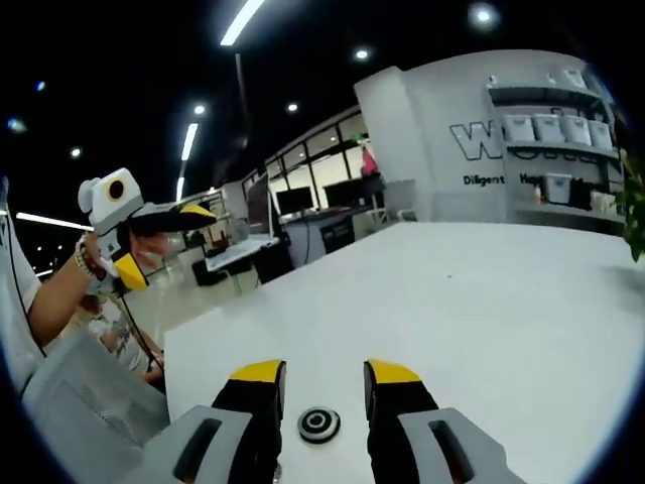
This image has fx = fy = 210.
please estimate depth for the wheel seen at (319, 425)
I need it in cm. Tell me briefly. Around 16.4 cm.
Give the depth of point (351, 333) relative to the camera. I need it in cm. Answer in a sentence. I'd say 33.8 cm.
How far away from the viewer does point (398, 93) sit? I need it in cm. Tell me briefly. Roughly 175.5 cm from the viewpoint.
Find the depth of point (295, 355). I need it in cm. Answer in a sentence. That's 31.1 cm.
